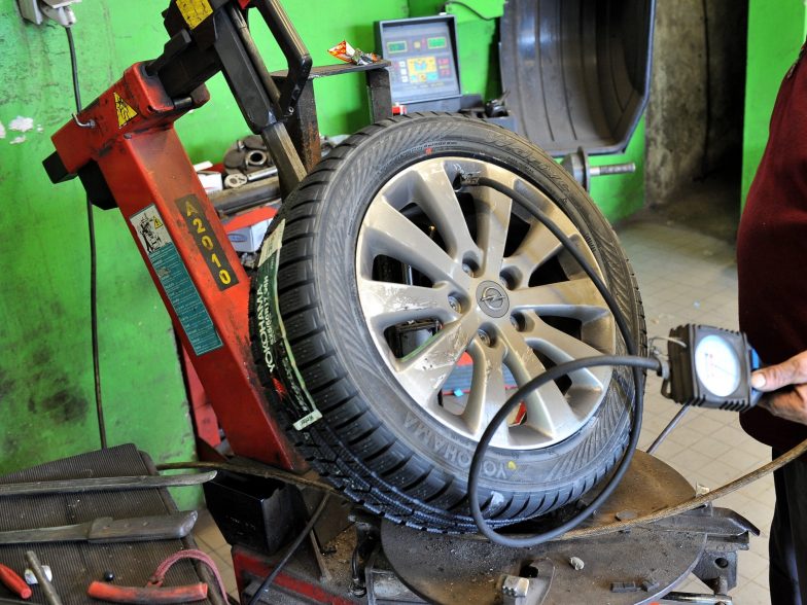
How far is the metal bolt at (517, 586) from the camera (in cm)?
114.3
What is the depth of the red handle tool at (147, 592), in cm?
115.9
